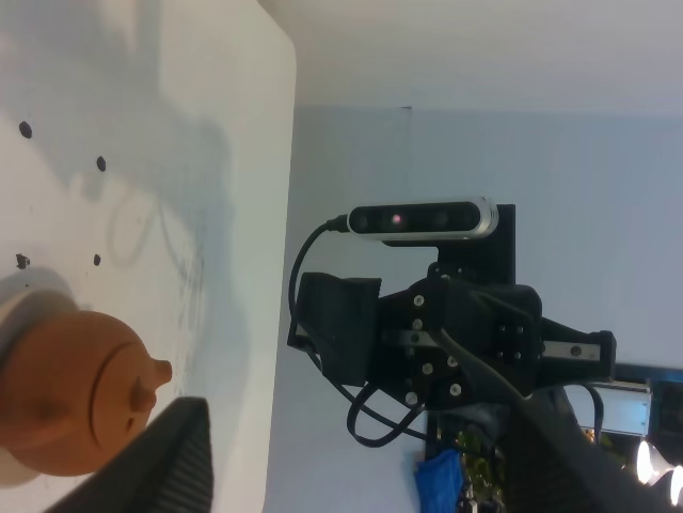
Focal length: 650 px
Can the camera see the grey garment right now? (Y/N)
N
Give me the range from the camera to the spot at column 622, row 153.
Roughly 0.864 metres
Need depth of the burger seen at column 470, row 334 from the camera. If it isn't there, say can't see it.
can't see it
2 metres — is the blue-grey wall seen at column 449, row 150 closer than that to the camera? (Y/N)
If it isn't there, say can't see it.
Y
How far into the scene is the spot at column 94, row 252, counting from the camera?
Roughly 0.366 metres
